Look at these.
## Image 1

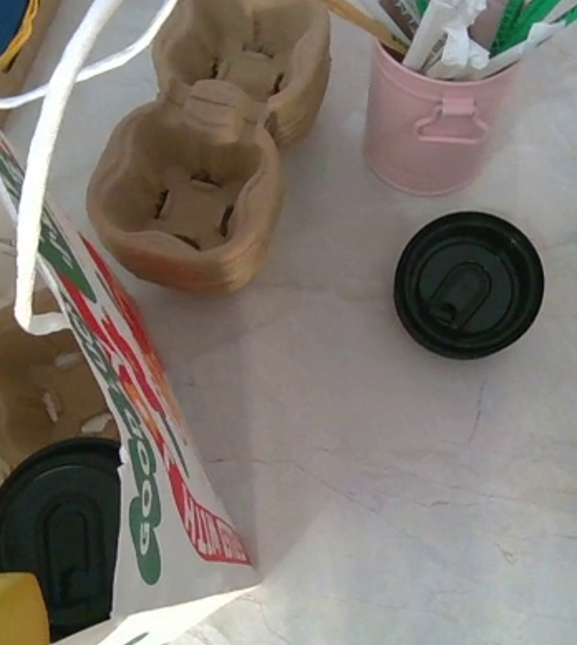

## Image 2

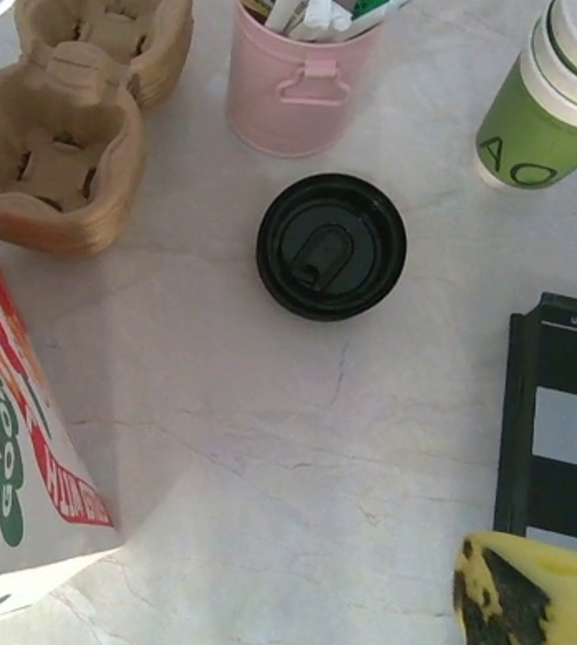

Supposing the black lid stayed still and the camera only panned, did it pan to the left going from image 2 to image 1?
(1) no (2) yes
(2)
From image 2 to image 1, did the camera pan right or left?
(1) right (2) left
(2)
